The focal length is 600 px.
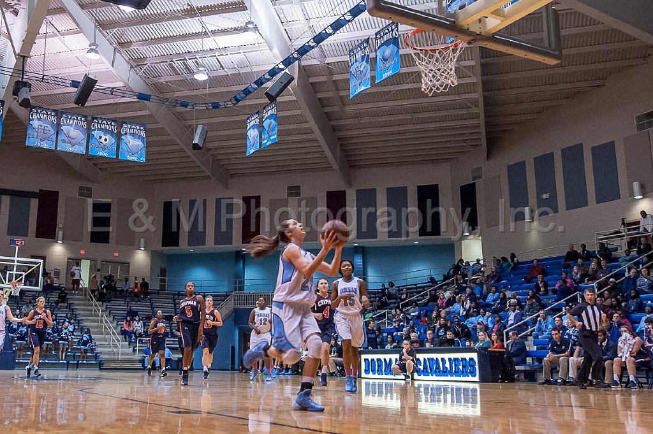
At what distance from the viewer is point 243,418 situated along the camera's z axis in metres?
4.50

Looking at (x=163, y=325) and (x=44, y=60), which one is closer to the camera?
(x=163, y=325)

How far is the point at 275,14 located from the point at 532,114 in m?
12.0

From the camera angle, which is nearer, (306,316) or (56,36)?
(306,316)

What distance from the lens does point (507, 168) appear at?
26141mm

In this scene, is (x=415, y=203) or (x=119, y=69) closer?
(x=119, y=69)

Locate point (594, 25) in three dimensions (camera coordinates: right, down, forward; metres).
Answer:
(7.86, -5.63, 17.72)

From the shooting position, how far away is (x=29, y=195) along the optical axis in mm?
29531

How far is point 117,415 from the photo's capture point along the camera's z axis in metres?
4.62

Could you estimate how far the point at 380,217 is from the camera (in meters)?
29.6

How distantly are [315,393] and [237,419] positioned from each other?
3.58 metres

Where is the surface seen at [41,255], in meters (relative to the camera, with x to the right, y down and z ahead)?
(-14.00, 1.88, 29.66)

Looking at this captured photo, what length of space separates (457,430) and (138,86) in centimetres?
2036

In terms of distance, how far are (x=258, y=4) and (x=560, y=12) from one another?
866 centimetres

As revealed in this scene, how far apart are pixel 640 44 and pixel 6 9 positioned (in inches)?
773

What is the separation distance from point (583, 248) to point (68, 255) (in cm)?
2381

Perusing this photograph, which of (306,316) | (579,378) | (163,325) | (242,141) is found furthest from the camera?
(242,141)

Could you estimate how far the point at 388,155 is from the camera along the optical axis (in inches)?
1125

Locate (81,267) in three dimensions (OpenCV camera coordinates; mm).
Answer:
(-12527, 2613, 30969)

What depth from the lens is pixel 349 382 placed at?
8.05m

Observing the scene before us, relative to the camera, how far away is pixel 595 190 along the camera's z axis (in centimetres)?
2272

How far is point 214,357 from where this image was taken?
1172 inches

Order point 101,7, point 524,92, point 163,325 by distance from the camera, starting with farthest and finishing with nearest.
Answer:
point 524,92 > point 101,7 > point 163,325
